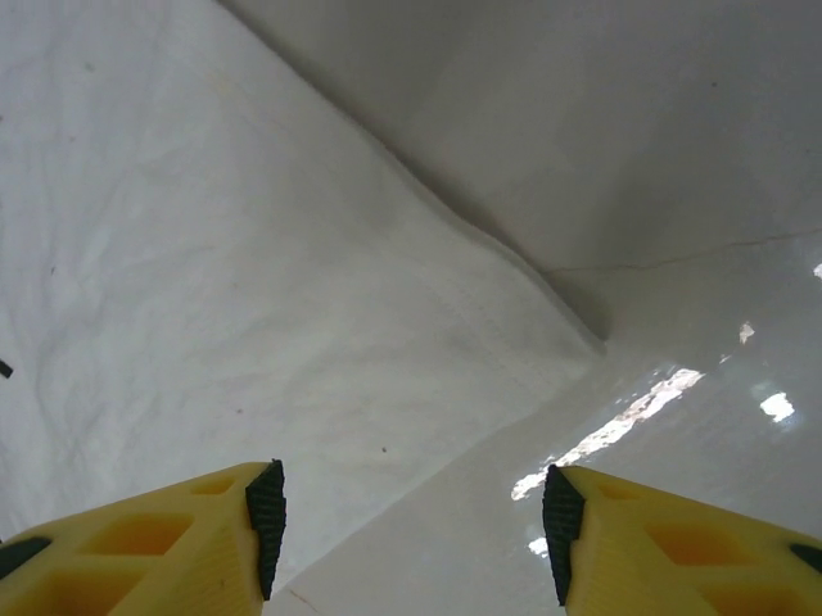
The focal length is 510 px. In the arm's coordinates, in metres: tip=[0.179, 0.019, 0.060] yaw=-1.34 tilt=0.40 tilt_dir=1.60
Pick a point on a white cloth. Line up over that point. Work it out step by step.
White cloth: pixel (235, 288)
Spot straight below the gripper: (483, 373)
Error right in the image ≈ -0.080 m
Error up in the image ≈ 0.012 m
Image right, in the arm's axes = (cos(yaw), sin(yaw)) = (cos(-1.34), sin(-1.34)) = (0.229, -0.973)
Image up, in the arm's axes = (-sin(yaw), cos(yaw)) = (0.973, 0.229)
Move = error right × image right + error up × image up = -0.080 × (0.229, -0.973) + 0.012 × (0.973, 0.229) = (-0.007, 0.081) m
Target = tip + move = (0.179, 0.019) + (-0.007, 0.081) = (0.172, 0.100) m
Distance to move = √((-0.007)² + 0.081²) = 0.081 m
Lined up before moving (within 0.02 m)? 0.081 ≥ 0.02, so no
